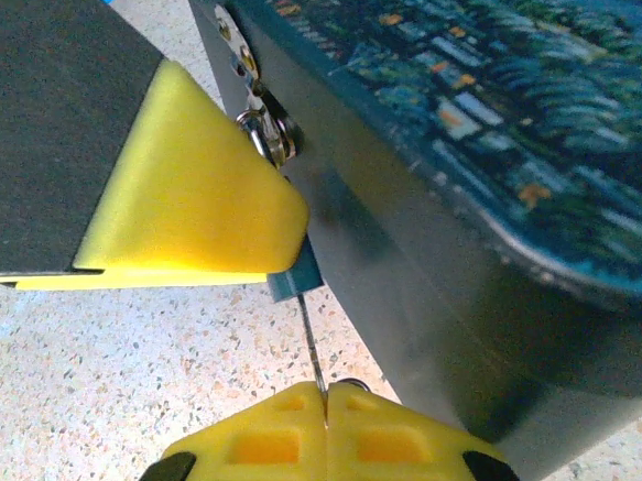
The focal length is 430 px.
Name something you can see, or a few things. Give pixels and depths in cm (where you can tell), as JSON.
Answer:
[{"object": "tin", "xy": [497, 198], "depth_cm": 4.2}, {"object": "thin key", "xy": [313, 358]}, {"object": "small blue padlock", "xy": [294, 279], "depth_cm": 8.8}]

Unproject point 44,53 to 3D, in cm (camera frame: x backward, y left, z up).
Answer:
(-6.3, 4.0, 2.7)

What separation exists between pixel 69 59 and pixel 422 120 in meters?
0.052

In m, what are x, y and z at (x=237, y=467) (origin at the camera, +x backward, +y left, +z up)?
(-0.060, 0.012, -0.032)

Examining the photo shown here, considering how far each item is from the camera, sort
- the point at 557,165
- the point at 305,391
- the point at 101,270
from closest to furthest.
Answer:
the point at 557,165, the point at 101,270, the point at 305,391

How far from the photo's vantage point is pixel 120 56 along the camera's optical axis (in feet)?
0.214

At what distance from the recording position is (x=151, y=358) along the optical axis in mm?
202

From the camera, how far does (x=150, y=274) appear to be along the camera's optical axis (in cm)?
6.9

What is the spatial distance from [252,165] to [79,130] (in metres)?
0.027

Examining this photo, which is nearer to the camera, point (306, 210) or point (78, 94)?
point (78, 94)

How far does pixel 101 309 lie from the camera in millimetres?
236

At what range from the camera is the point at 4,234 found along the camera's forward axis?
0.060m

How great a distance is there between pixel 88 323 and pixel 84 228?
202 mm

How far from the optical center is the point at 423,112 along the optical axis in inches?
2.09

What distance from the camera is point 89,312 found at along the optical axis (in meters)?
0.240

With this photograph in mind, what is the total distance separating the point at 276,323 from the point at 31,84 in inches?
5.24

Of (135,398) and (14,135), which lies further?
(135,398)

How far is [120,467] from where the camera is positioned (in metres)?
0.180
